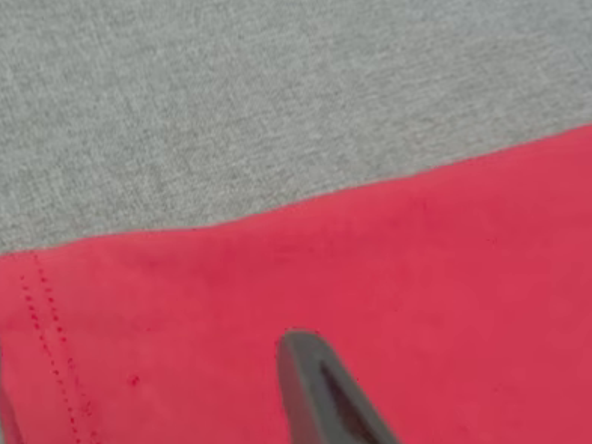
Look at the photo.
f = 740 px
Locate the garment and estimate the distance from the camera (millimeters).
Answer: 556,307, 206 millimeters
